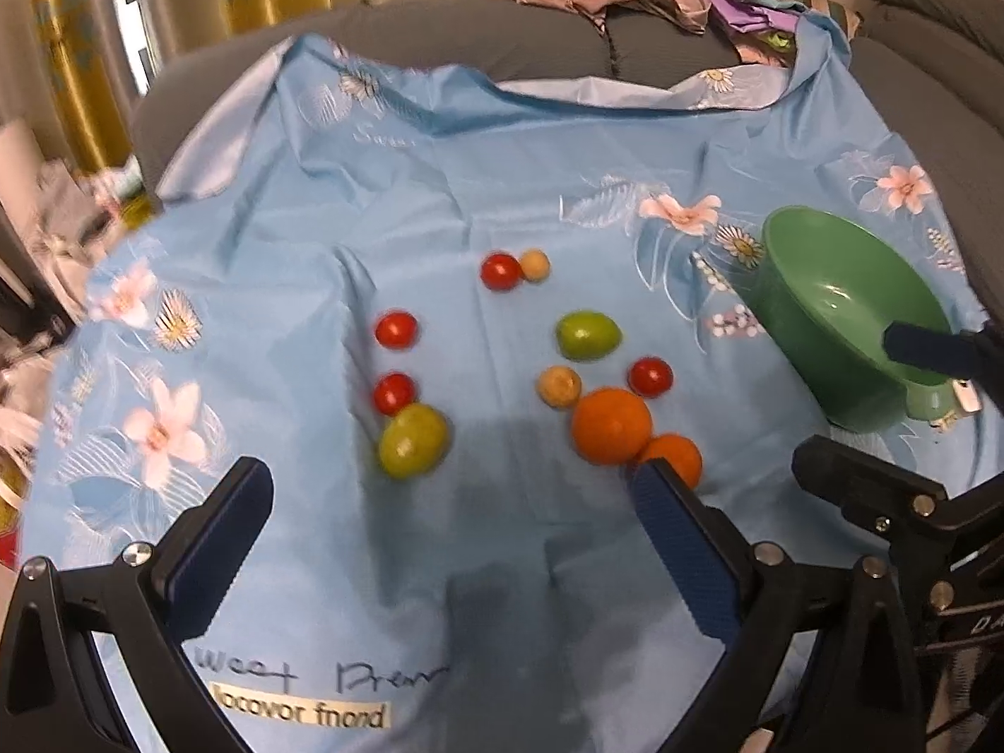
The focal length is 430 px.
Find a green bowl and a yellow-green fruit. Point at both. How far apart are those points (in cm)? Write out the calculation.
Green bowl: pixel (828, 292), depth ~ 29.7 cm
Yellow-green fruit: pixel (415, 439), depth ~ 22.5 cm
Difference in the image plane ~ 38.5 cm
Depth difference = 29.7 - 22.5 = 7.2 cm
Straight-line distance = sqrt(difference in the image plane**2 + depth difference**2) = sqrt(38.5**2 + 7.2**2) = 39.2 cm
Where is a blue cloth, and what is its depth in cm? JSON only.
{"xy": [506, 617], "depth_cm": 15.8}
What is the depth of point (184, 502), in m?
0.222
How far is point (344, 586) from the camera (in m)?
0.191
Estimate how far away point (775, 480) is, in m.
0.189
